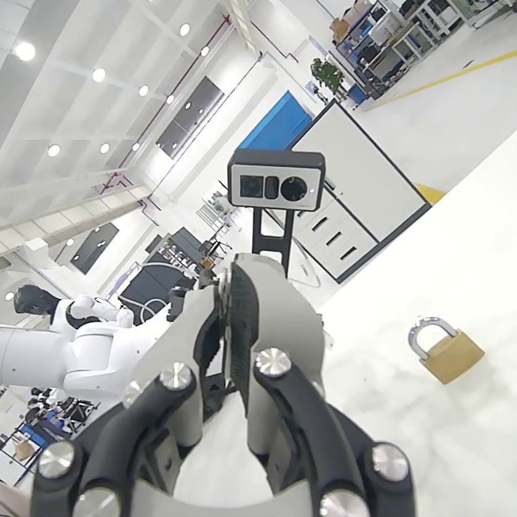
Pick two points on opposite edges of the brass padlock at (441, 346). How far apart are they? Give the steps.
Real size ≈ 4.2 cm
Edges: (423, 365), (459, 330)
Apparent size = sqrt((459 - 423)^2 + (365 - 330)^2) = 50 px
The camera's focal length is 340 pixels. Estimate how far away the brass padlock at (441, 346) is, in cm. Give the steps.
Depth = focal length * real size / apparent size = 340 * 4.2 / 50 = 28.6 cm
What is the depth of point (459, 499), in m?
0.223
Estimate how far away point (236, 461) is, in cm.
172.7
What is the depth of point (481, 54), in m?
3.165
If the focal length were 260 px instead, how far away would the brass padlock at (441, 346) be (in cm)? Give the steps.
Depth = focal length * real size / apparent size = 260 * 4.2 / 50 = 21.8 cm
